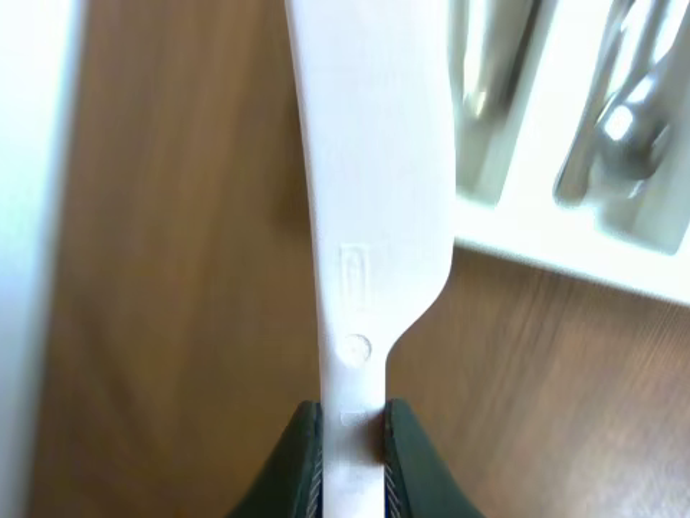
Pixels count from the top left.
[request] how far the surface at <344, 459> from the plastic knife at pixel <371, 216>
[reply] About 5.0 centimetres
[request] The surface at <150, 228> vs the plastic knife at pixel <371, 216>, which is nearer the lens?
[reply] The plastic knife at pixel <371, 216>
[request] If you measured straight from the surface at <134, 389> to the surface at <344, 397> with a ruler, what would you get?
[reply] About 41.3 centimetres
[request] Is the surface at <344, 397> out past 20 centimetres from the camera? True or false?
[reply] False
